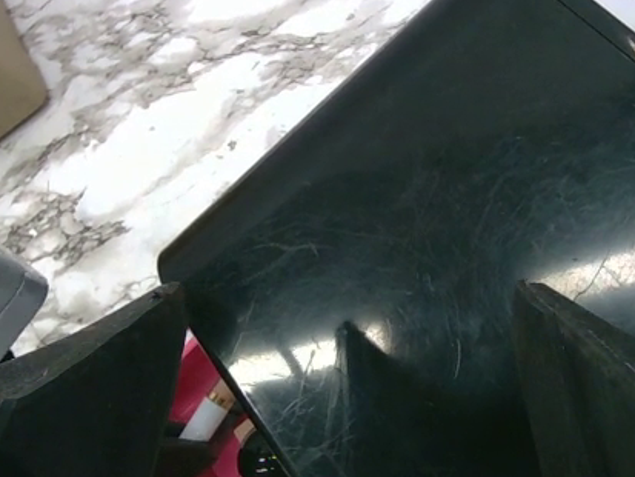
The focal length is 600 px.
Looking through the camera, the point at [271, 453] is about 23.4 centimeters away.
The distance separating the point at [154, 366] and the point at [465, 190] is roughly 11.9 centimeters.
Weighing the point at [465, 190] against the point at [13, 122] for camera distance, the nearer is the point at [465, 190].
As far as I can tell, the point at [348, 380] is 20.5 centimeters from the camera.
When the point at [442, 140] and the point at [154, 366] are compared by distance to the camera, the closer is the point at [154, 366].
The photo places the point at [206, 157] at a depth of 46.7 centimeters.
